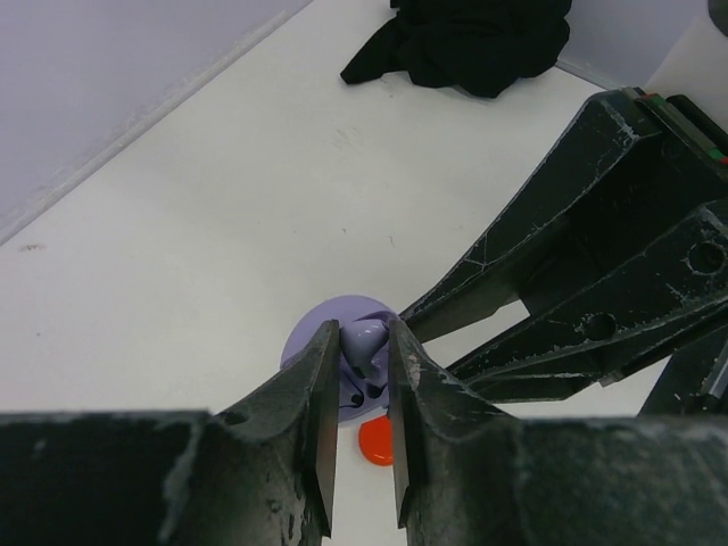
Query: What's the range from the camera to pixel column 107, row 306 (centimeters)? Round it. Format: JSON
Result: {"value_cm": 51}
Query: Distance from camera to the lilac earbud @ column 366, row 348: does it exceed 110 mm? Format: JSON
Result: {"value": true}
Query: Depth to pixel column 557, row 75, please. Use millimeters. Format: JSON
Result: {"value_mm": 621}
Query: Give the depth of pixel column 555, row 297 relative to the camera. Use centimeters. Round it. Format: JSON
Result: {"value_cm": 18}
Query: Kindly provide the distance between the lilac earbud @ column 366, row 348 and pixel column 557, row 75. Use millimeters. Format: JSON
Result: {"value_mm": 620}
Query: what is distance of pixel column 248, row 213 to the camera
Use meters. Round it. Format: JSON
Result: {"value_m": 0.55}
